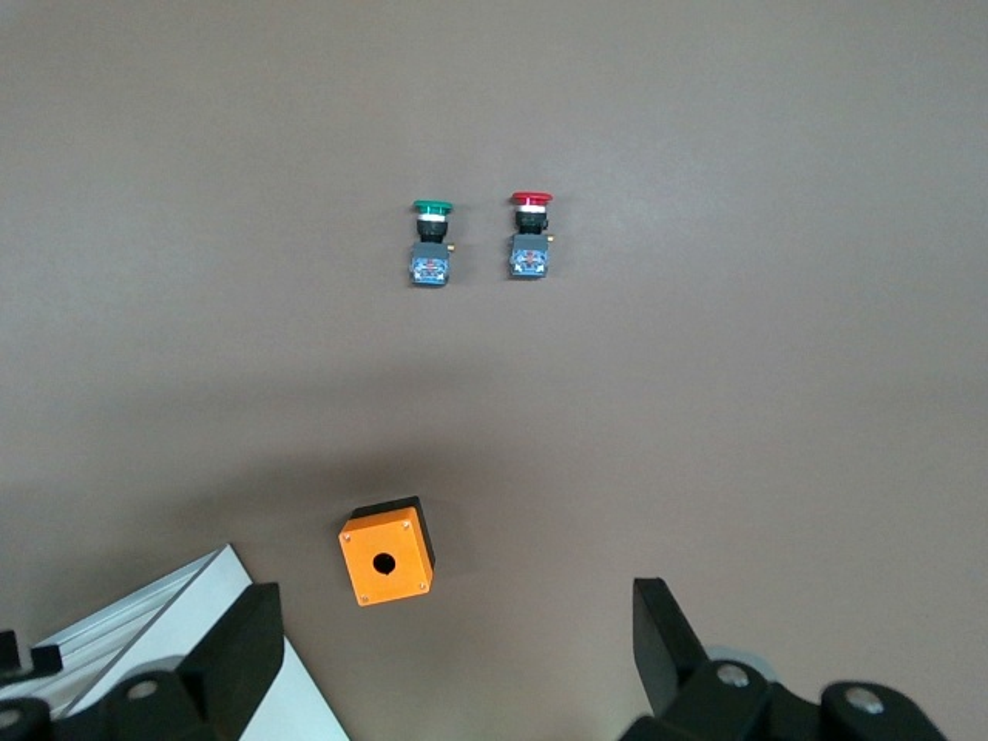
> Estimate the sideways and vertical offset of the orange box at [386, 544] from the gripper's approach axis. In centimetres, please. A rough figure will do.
9 to the left, then 15 down
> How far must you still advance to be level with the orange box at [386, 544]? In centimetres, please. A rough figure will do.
39
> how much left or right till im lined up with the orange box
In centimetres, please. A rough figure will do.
9 to the left
